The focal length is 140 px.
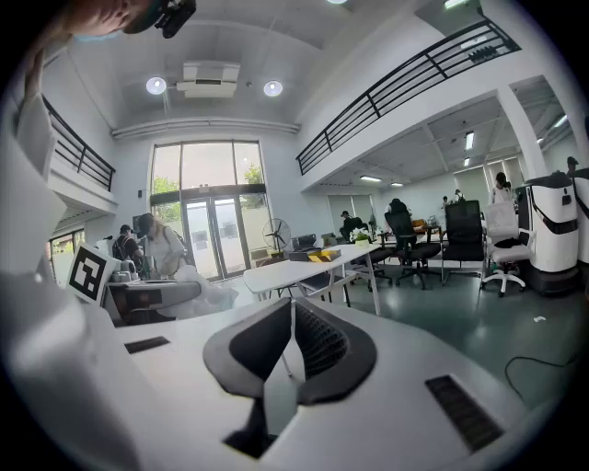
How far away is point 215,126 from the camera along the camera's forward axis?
345.9 cm

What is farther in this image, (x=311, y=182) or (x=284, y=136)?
(x=284, y=136)

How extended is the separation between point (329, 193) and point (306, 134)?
2369mm

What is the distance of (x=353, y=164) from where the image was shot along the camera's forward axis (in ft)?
11.17

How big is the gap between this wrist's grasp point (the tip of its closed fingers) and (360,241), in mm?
1207

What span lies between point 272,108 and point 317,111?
1.73m

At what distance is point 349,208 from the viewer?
19.346ft

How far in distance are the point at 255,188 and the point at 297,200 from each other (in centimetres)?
145.5

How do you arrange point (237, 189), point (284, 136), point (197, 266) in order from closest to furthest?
1. point (197, 266)
2. point (237, 189)
3. point (284, 136)

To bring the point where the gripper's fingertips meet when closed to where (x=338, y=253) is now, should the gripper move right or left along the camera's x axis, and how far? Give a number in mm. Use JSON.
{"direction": "right", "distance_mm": 353}

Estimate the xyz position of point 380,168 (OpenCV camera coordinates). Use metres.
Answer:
(2.808, -2.061, 3.977)

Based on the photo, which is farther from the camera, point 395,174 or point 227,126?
point 395,174

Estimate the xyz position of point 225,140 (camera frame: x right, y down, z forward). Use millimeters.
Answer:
(-2388, -3075, 3936)

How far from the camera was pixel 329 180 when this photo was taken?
485.8cm

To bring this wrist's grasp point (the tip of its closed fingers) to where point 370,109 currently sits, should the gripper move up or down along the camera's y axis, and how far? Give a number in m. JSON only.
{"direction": "up", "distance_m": 2.635}

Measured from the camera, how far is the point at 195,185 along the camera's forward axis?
3460mm

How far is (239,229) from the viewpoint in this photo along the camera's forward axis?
13.048 ft

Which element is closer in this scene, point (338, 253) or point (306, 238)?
point (338, 253)

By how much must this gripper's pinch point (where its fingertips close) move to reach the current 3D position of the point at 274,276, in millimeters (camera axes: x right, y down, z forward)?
(-135, 255, 806)

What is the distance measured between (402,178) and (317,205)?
390.8 cm

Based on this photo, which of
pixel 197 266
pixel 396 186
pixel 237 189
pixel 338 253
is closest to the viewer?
pixel 338 253

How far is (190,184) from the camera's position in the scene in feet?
11.15

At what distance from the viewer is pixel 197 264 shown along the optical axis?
3344 millimetres

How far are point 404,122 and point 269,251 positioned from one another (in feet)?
13.89

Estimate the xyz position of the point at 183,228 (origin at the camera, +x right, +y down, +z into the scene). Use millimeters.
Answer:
(-3056, -66, 3209)

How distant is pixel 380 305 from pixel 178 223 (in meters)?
4.72

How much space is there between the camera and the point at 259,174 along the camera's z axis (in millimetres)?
4402
